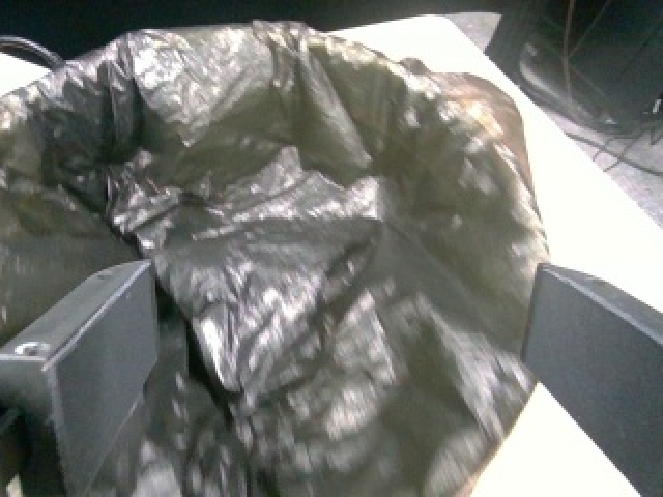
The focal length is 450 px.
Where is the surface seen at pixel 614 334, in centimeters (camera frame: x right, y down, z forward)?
(4.6, 1.4, 7.8)

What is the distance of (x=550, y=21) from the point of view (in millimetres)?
1495

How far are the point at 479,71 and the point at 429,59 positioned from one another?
6.1 centimetres

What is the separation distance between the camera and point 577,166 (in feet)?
1.591

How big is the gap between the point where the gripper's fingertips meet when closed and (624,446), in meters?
0.065

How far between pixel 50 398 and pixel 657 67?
1.747 meters

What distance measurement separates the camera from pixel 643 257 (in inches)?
16.85

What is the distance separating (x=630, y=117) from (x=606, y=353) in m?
1.753

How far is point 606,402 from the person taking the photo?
7.9 cm

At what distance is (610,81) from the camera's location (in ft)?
4.886

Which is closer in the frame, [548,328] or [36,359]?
[36,359]

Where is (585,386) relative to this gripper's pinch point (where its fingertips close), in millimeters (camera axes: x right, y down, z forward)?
(46, 18, -29)

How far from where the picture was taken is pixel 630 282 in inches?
16.15

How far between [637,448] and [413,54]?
558 millimetres

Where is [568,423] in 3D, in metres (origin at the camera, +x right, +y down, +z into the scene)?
(0.168, 0.125, 0.333)

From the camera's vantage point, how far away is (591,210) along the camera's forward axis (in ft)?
1.486

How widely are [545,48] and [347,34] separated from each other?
1267 millimetres

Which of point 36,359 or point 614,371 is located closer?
point 36,359

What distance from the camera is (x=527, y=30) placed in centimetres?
148.8

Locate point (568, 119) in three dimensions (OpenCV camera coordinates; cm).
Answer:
(81.7, -44.9, 162.0)

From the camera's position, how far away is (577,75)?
1543mm

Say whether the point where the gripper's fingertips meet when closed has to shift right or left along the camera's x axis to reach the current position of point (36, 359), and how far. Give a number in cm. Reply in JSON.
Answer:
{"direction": "left", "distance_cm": 3.9}

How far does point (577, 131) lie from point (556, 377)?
69.23 inches
